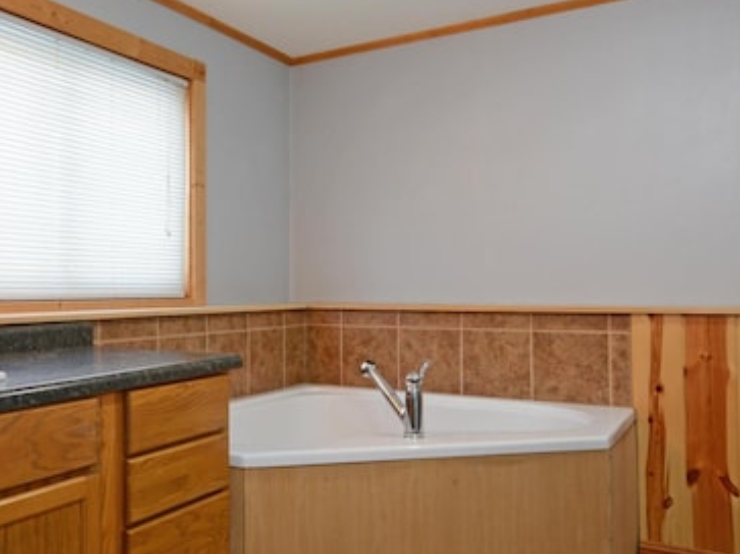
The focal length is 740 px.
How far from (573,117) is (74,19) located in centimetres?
200

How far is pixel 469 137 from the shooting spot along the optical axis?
3.38m

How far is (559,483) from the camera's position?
2.38 metres

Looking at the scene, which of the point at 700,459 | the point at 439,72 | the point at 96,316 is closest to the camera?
the point at 96,316

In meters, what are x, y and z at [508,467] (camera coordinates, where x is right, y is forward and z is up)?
(0.41, 2.35, -0.58)

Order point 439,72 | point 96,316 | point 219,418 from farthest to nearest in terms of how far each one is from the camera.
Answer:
point 439,72, point 96,316, point 219,418

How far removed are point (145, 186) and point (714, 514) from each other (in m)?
2.45

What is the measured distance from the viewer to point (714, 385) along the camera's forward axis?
114 inches

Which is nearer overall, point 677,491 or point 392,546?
point 392,546

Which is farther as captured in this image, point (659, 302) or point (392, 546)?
point (659, 302)

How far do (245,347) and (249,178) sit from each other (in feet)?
2.66

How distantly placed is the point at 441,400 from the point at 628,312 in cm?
81

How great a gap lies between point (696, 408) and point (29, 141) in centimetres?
256

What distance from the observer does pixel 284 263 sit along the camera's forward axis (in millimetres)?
3713

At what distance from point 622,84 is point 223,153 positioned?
65.6 inches

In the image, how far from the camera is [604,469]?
2417 mm

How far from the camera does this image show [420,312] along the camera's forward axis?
340 cm

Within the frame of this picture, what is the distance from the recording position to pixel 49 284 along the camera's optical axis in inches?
95.0

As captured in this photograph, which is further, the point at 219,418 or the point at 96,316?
the point at 96,316

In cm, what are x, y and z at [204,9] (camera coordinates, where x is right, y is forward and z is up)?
(-69, 301, 111)

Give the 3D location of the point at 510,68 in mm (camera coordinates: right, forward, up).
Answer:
(591, 3297, 899)

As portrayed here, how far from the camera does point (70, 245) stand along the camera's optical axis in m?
2.50

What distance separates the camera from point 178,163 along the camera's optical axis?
302cm
